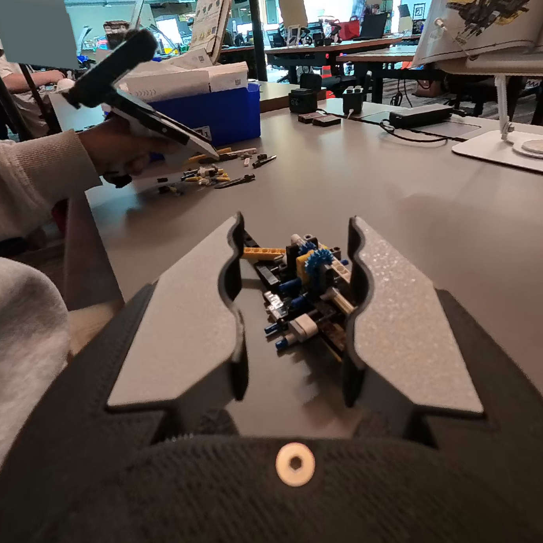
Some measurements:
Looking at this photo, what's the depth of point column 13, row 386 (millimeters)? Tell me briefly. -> Relative to the camera, point column 13, row 386 sits at a depth of 207 millimeters.
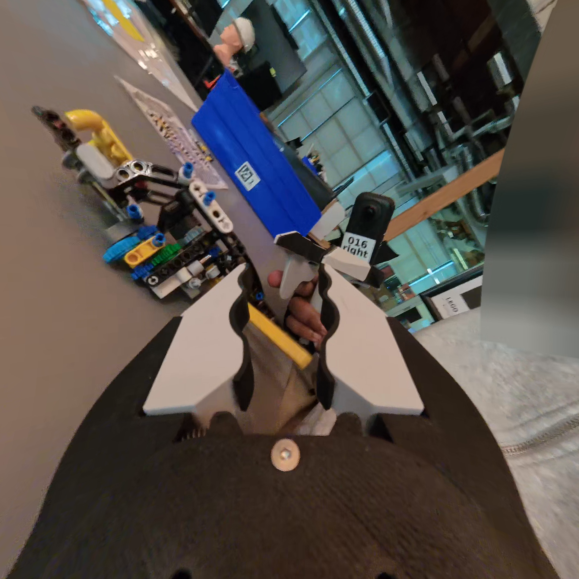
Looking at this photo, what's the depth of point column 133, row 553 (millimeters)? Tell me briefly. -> Relative to the camera, point column 133, row 553 sits at a depth of 38 millimeters.
